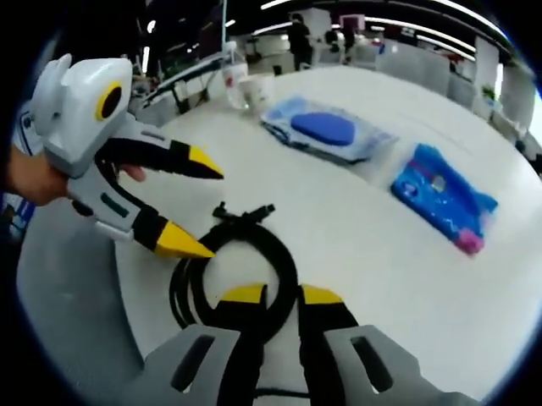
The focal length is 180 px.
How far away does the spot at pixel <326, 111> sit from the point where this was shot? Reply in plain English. The camera is 278 mm from the spot at pixel <326, 111>.
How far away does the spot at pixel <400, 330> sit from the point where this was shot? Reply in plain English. The camera is 85 mm from the spot at pixel <400, 330>.
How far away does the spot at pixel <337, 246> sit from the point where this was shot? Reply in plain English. The camera is 140 mm from the spot at pixel <337, 246>.
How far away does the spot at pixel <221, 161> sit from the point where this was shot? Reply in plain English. The camera is 243 mm from the spot at pixel <221, 161>.
